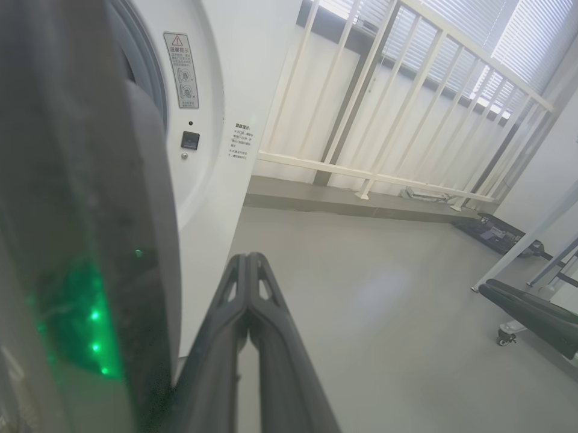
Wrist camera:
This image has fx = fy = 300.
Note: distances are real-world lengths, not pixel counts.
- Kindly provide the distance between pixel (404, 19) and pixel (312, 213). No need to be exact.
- approximately 90 cm
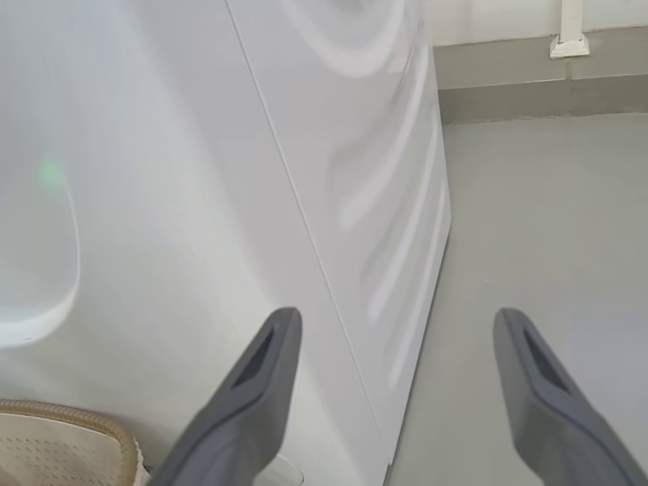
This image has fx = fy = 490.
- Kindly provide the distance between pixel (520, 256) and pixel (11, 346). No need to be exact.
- approximately 53 cm
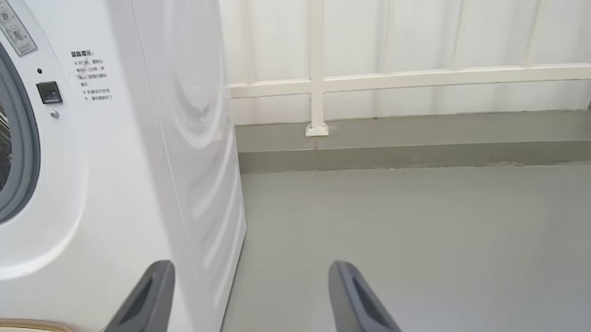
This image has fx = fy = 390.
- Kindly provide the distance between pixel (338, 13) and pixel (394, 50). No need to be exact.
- approximately 19 cm
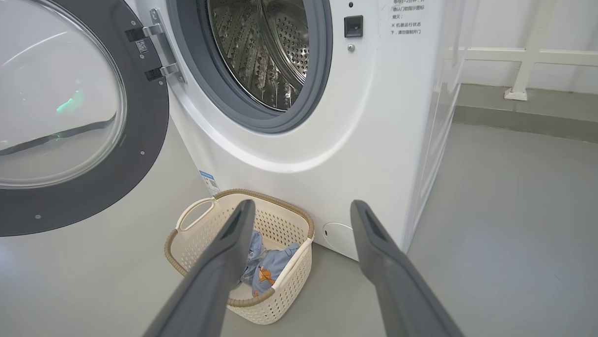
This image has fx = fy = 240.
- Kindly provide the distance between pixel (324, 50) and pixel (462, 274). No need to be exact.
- approximately 48 cm
